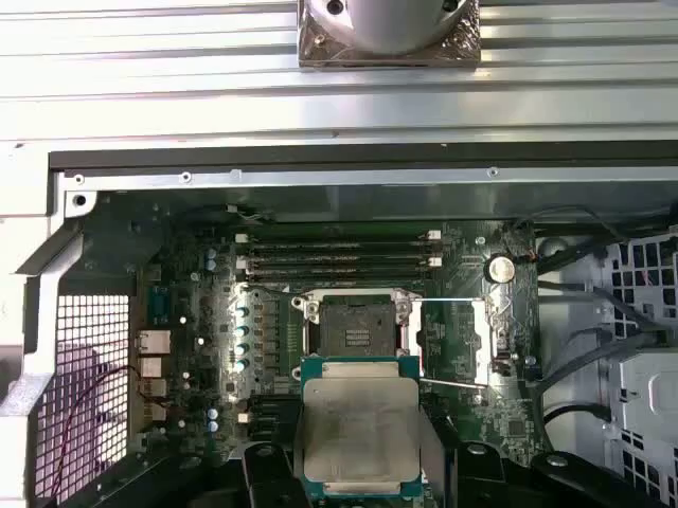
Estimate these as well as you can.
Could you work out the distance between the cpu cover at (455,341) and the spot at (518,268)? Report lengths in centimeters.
Around 7.7 centimeters
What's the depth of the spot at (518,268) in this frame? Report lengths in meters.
Around 0.332 meters
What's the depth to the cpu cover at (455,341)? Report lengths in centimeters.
Around 32.8 centimeters
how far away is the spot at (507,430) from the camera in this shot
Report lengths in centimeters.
Around 32.2 centimeters
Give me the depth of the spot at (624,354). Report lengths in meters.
Around 0.252 meters
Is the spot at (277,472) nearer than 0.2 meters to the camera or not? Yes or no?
Yes
